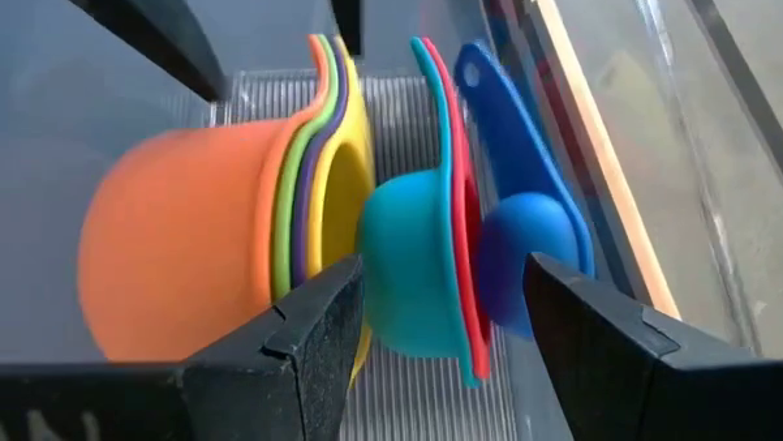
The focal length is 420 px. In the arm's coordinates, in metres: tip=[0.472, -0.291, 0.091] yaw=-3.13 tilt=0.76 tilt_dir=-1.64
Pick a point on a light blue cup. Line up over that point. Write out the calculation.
Light blue cup: at (412, 298)
Spot straight below the gripper: (457, 275)
Gap right in the image ~ -0.011 m
Gap up in the image ~ -0.006 m
Image right, in the arm's axes = (cos(yaw), sin(yaw)) = (cos(-3.13), sin(-3.13)) = (-1.000, -0.012)
Image up, in the arm's axes = (-sin(yaw), cos(yaw)) = (0.012, -1.000)
Move = gap right * image right + gap up * image up = -0.011 * (-1.000, -0.012) + (-0.006) * (0.012, -1.000) = (0.011, 0.006) m
Goal = tip + move = (0.472, -0.291) + (0.011, 0.006) = (0.483, -0.285) m
Distance to move = sqrt(0.011**2 + 0.006**2) = 0.013 m
Already lined up (within 0.02 m)? 0.013 < 0.02, so yes
